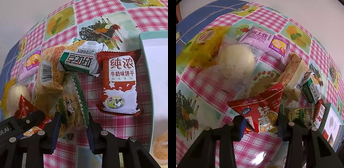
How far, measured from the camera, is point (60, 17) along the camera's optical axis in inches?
9.65

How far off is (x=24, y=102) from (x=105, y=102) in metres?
0.122

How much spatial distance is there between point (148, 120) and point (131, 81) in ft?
0.178

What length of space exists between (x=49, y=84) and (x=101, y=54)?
0.089 m

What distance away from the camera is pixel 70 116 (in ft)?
0.323

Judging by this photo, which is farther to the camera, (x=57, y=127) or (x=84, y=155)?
(x=84, y=155)

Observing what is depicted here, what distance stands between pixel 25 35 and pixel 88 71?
416 millimetres

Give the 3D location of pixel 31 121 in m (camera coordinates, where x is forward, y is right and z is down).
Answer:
(0.110, -0.070, 0.050)

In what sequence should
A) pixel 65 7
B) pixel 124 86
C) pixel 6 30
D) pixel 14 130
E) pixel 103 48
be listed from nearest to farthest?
pixel 14 130 → pixel 124 86 → pixel 103 48 → pixel 65 7 → pixel 6 30

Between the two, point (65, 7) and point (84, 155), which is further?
point (65, 7)

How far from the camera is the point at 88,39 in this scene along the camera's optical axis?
0.565 feet

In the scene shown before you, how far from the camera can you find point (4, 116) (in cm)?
25.7

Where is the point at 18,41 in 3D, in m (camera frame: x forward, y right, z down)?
(0.424, -0.366, -0.254)

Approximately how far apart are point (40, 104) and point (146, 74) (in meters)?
0.195

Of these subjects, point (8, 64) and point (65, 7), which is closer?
point (65, 7)

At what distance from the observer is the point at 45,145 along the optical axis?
5.9 centimetres

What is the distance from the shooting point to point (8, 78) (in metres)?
0.322

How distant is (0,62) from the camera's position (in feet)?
1.965

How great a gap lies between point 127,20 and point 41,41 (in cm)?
25.2

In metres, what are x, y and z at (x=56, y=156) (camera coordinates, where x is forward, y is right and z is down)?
(0.128, -0.043, 0.126)

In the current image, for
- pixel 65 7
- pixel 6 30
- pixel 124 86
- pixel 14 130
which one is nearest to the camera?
pixel 14 130

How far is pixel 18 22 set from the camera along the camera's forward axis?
0.311 meters

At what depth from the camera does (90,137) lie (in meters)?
0.075
